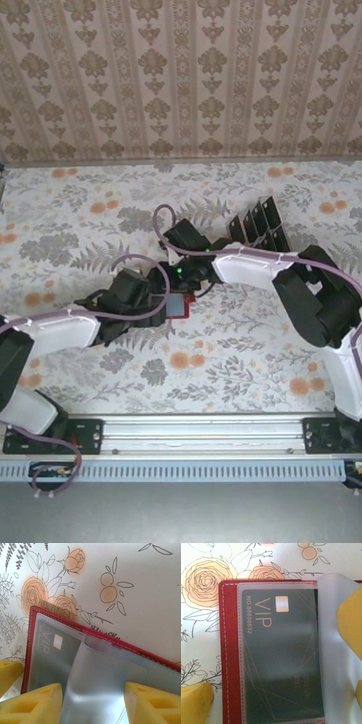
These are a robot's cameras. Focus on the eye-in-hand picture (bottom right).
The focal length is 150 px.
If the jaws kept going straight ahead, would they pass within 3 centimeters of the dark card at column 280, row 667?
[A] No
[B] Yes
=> B
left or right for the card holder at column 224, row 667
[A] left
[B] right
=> A
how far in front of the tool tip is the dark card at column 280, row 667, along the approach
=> 0.2 inches
